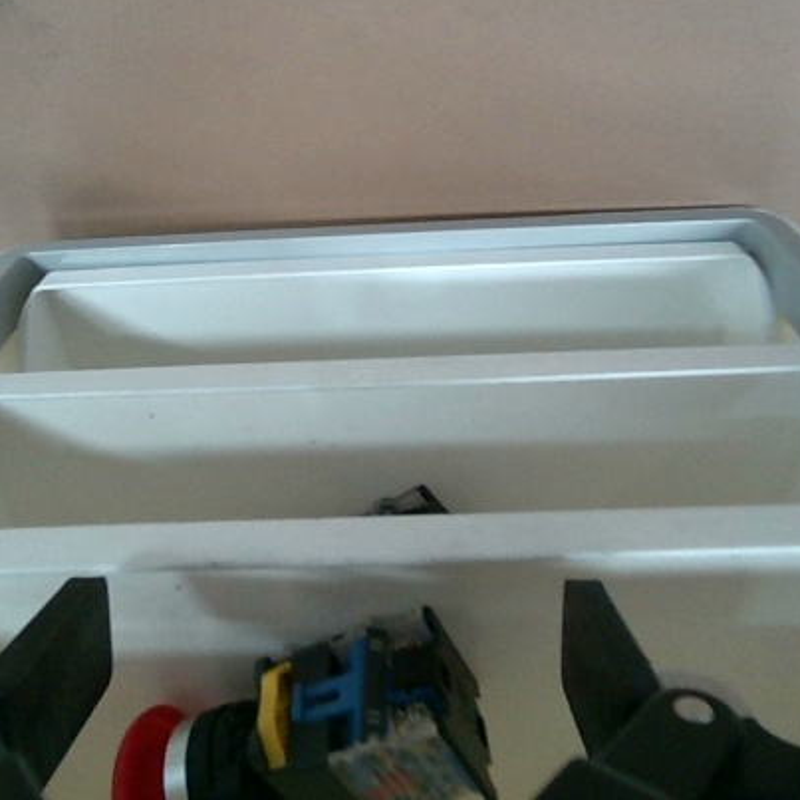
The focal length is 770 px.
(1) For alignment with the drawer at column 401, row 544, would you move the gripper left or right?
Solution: right
